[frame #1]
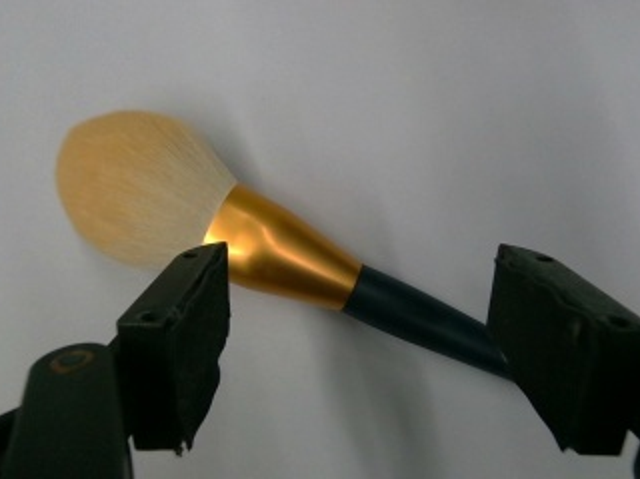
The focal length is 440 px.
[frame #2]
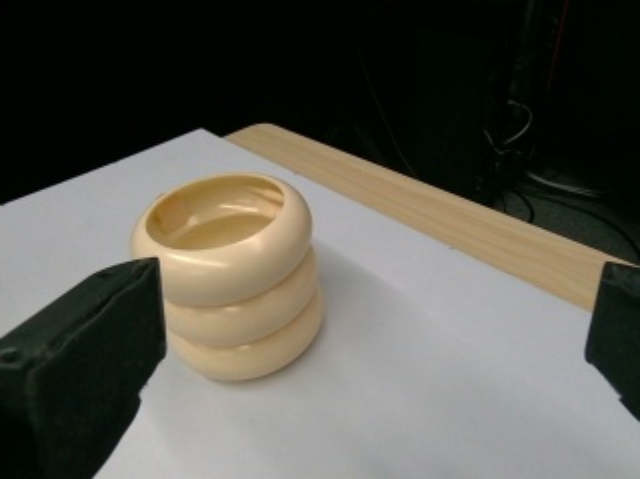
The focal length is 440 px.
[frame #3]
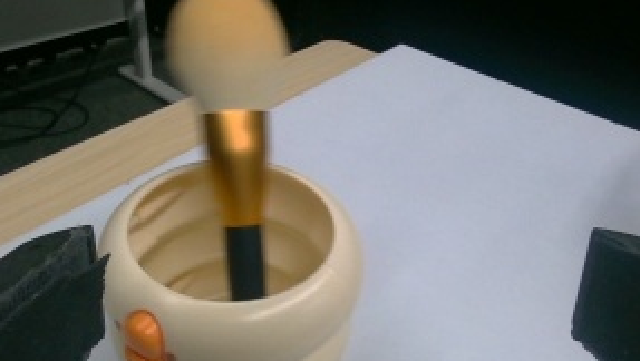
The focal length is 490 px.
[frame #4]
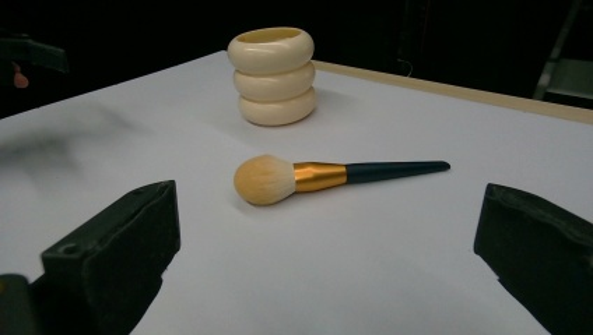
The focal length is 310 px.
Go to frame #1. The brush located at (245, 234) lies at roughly 13.0 cm from the camera.
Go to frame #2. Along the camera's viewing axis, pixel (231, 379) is 26.1 cm out.
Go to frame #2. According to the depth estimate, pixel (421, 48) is 127.7 cm from the camera.
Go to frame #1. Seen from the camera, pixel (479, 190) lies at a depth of 15.3 cm.
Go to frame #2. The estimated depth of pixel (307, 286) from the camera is 25.6 cm.
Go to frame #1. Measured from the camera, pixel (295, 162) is 15.2 cm away.
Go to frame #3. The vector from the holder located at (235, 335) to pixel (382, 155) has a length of 28.0 cm.
